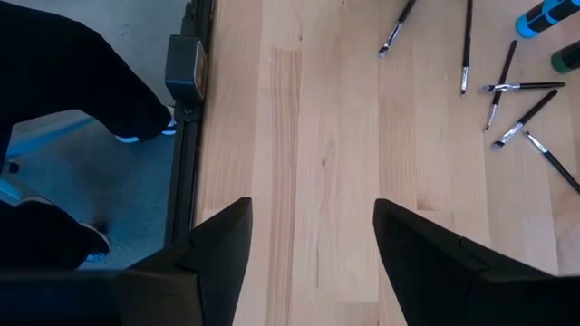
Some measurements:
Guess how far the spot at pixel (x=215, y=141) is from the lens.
30.1 centimeters
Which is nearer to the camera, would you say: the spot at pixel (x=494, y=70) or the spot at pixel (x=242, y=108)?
the spot at pixel (x=242, y=108)
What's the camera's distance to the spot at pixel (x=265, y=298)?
28.6 centimeters
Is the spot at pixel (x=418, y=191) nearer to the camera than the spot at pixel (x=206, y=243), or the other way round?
the spot at pixel (x=206, y=243)
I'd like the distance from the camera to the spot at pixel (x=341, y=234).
31.0 centimeters
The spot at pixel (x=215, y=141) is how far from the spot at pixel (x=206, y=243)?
24.0 centimeters
